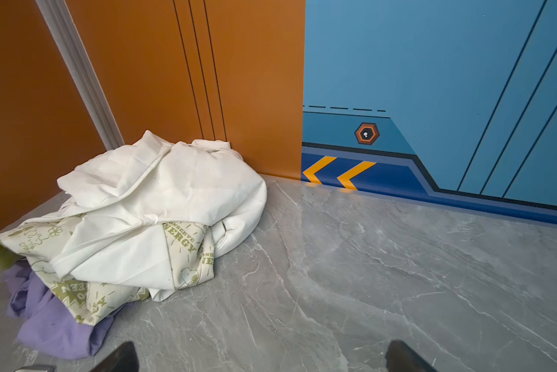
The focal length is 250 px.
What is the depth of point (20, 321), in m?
0.380
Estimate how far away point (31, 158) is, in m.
0.631
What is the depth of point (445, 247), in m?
0.420
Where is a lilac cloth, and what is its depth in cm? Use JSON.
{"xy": [50, 332], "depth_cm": 32.5}
